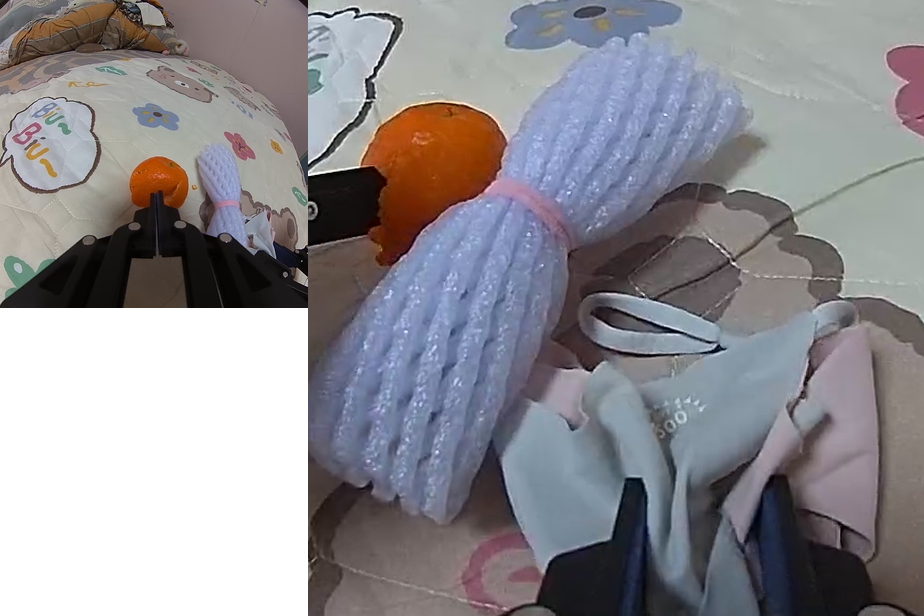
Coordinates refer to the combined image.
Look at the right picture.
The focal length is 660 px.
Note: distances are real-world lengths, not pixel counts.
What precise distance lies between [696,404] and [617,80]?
97 millimetres

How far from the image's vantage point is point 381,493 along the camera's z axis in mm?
133

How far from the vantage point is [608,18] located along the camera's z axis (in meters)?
0.291

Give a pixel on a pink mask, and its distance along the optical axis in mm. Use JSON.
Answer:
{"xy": [849, 449], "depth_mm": 123}

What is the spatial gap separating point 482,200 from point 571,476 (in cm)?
6.9

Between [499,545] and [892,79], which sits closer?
[499,545]

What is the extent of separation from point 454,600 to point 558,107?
0.126 meters

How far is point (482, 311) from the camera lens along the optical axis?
0.439 ft

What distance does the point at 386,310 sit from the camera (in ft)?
0.454

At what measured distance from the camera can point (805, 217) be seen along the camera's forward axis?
18.7 cm

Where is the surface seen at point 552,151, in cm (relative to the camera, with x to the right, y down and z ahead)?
(-1.7, -4.0, 16.3)

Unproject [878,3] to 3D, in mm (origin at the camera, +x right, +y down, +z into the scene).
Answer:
(125, -153, 283)

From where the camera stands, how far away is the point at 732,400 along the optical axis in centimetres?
12.7

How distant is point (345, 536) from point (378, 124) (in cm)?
17.7

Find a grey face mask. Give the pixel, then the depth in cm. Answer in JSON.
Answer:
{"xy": [693, 482], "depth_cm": 11.4}

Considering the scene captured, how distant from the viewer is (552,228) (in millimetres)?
154

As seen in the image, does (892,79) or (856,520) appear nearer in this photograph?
(856,520)

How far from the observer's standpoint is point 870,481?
0.122m

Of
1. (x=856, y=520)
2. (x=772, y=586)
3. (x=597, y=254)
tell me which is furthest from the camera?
(x=597, y=254)
